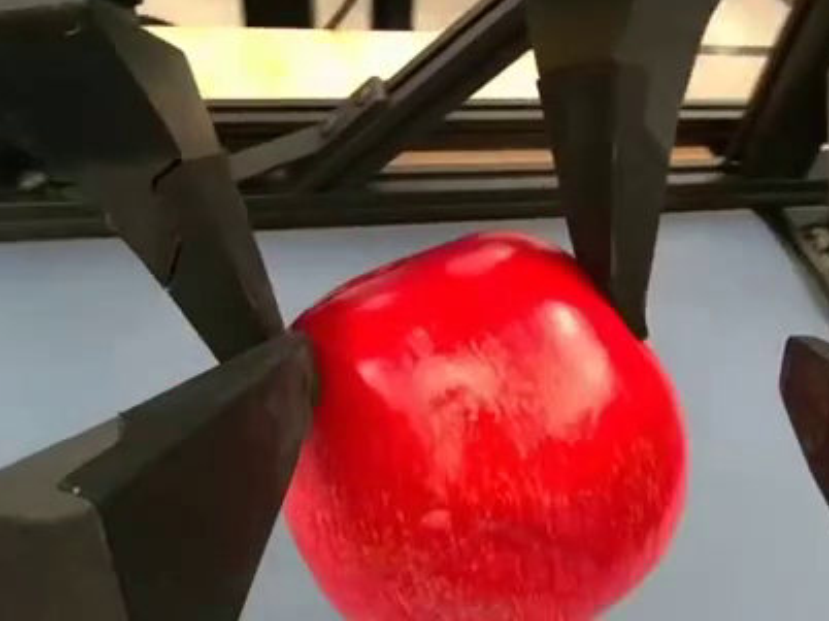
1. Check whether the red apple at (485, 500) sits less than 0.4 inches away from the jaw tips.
No
